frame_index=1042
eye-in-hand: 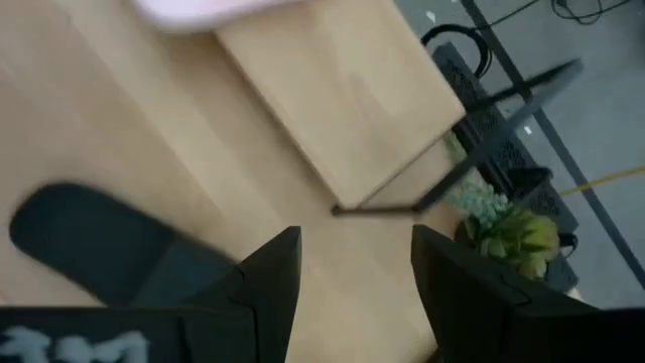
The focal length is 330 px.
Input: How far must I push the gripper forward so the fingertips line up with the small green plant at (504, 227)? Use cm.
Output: 22.7cm
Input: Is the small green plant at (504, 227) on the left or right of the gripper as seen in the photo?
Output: Right
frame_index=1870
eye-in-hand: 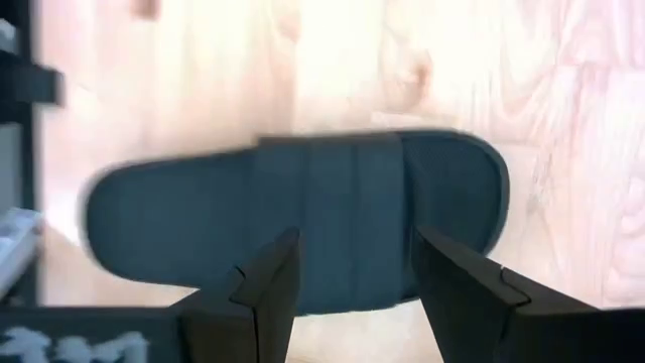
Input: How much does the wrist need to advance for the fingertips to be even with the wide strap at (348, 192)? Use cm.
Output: 4.3cm
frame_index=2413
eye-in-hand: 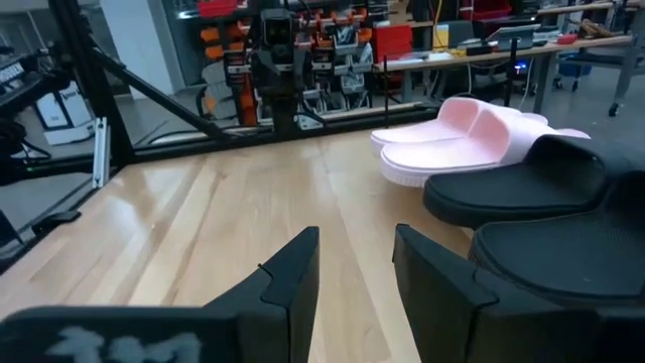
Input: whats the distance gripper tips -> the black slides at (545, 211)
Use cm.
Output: 23.5cm
